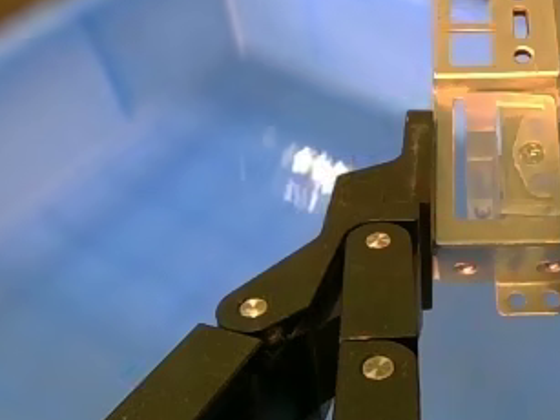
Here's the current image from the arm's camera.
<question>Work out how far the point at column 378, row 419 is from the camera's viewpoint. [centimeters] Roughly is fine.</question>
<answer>9 centimetres</answer>
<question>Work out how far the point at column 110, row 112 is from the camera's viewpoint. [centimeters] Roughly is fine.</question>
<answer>39 centimetres</answer>
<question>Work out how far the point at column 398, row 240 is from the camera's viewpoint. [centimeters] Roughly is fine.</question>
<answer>12 centimetres</answer>
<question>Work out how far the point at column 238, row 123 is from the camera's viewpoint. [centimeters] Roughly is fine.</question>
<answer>39 centimetres</answer>
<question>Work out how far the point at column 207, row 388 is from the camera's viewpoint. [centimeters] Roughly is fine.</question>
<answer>10 centimetres</answer>
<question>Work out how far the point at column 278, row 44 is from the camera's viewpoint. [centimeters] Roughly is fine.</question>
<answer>41 centimetres</answer>
